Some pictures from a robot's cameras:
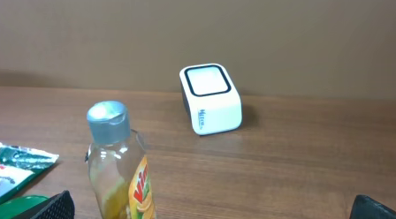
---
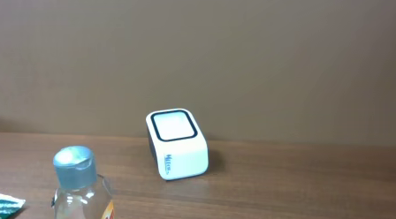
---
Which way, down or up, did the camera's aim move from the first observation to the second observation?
up
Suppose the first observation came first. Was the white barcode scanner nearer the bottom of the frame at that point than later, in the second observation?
no
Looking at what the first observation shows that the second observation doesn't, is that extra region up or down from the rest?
down
